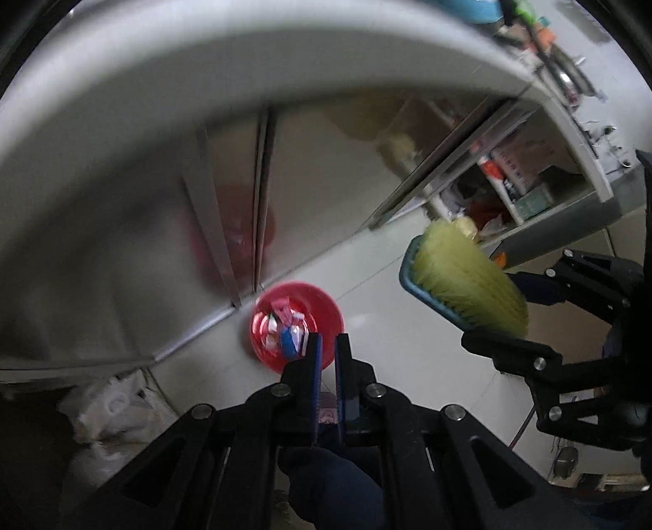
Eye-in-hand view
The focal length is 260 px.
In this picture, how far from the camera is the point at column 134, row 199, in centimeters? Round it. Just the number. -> 11
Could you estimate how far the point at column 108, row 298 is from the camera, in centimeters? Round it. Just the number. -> 17
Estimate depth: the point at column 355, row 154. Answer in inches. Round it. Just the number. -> 10
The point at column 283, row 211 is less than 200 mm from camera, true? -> Nope.
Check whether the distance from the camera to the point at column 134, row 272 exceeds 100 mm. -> Yep.
